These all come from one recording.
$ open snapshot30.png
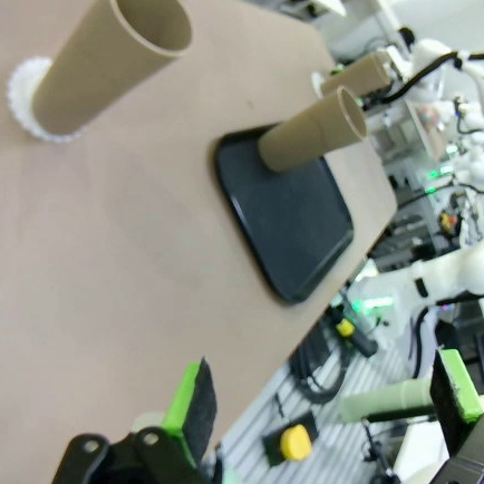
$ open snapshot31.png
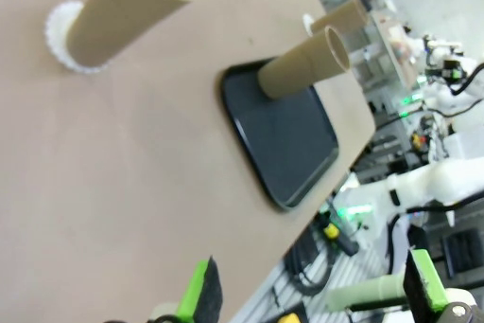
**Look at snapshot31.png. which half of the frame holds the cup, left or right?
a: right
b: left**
a: right

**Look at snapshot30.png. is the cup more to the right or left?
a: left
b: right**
b: right

